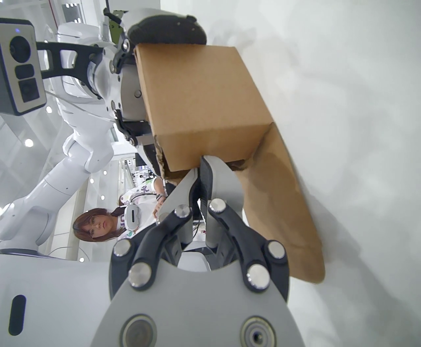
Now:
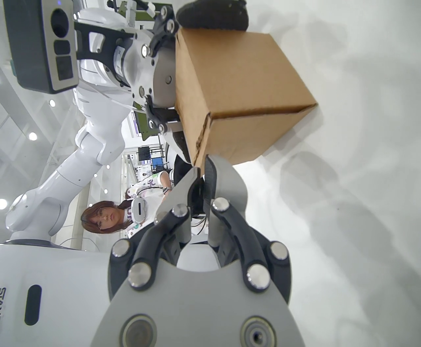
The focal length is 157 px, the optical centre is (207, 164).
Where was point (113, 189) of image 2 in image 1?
[110, 195]
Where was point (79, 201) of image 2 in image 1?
[75, 208]
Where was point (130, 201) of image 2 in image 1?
[123, 208]
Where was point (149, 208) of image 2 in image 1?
[142, 215]
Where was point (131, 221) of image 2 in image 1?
[124, 229]
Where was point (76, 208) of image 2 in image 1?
[72, 215]
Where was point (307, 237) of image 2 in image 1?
hidden
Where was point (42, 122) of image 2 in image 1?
[38, 128]
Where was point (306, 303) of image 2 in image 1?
hidden
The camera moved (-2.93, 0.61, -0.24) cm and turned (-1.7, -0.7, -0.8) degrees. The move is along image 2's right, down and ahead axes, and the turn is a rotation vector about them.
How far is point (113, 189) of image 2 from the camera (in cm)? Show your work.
Match in image 1: (110, 195)
Lens distortion: small
Corrected for the turn = (110, 195) rotated by (1.7, 0.7, 0.8) degrees = (113, 189)
Parallax in x = 113 - 113 = 0 px, too small to triangulate
Depth ≈ 540.9 cm
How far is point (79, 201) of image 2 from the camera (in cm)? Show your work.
Match in image 1: (75, 208)
Lens distortion: too large to triangulate
Depth ≈ 451.0 cm
